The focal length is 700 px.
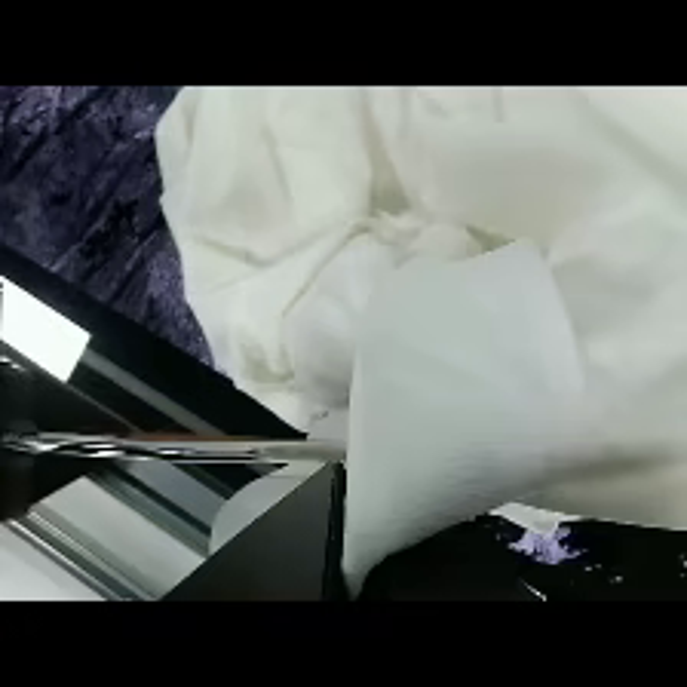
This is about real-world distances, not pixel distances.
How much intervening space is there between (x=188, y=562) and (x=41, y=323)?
0.722ft

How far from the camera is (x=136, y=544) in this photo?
0.533 meters

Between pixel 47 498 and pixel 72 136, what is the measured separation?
0.928 ft

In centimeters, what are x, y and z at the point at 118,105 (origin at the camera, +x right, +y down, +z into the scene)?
(-13.7, -20.9, 53.3)

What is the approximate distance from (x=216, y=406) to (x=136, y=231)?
145 mm

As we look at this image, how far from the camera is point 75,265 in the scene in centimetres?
54.5

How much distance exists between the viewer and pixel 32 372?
55.7cm

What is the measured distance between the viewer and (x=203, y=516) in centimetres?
51.9

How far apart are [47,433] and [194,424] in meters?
0.123

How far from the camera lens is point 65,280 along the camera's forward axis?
1.800 ft

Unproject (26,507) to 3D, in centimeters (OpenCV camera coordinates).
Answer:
(-21.8, 10.0, 56.1)

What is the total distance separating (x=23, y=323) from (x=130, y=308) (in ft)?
0.317

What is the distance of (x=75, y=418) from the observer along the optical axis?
21.61 inches

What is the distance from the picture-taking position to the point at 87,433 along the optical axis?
21.48 inches

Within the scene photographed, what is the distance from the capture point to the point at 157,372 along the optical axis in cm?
53.0

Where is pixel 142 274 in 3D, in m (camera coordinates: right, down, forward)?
(-0.118, -0.080, 0.528)

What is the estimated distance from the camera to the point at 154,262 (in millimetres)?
525

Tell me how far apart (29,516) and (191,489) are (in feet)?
0.468
